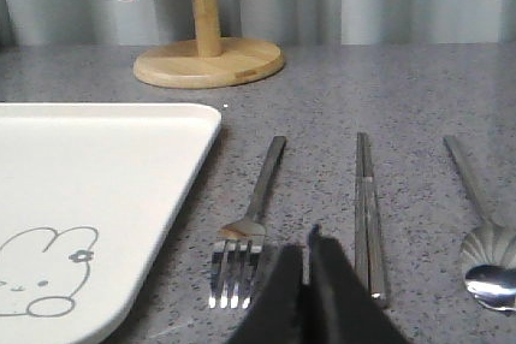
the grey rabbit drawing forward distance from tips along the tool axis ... 140 millimetres.
